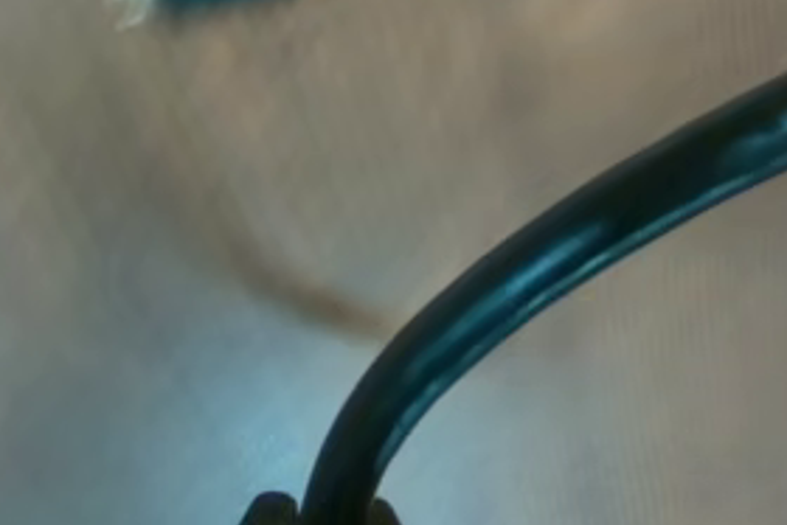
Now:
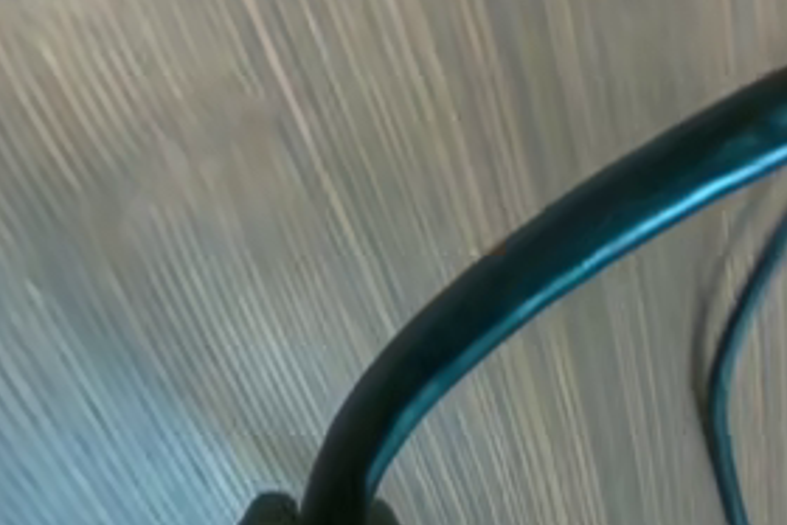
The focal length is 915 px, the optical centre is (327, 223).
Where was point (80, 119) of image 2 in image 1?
[602, 88]
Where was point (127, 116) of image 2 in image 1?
[645, 90]
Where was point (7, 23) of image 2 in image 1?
out of view
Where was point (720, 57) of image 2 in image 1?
out of view
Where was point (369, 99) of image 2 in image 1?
out of view
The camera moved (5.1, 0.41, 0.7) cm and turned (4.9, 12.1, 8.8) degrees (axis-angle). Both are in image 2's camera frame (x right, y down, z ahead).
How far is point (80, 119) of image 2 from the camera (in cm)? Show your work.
In image 1: (602, 88)
Lens distortion: small
With the camera's turn undone = (602, 88) rotated by (-4.9, -12.1, -8.8) degrees = (383, 147)
Parallax in x = 383 - 80 = 303 px
Pixels from centre = 383 - 327 = 56 px
Depth = (focal length * move right - pixels from centre * move ahead) / parallax = (915 * 5.1 - 56 * 0.7) / 303 = (4666.5 - 39.2) / 303 = 4627.3 / 303 = 15.3 cm
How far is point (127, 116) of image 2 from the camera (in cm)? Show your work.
In image 1: (645, 90)
Lens distortion: small
With the camera's turn undone = (645, 90) rotated by (-4.9, -12.1, -8.8) degrees = (422, 143)
Parallax in x = 422 - 127 = 295 px
Pixels from centre = 422 - 327 = 95 px
Depth = (focal length * move right - pixels from centre * move ahead) / parallax = (915 * 5.1 - 95 * 0.7) / 295 = (4666.5 - 66.5) / 295 = 4600 / 295 = 15.6 cm
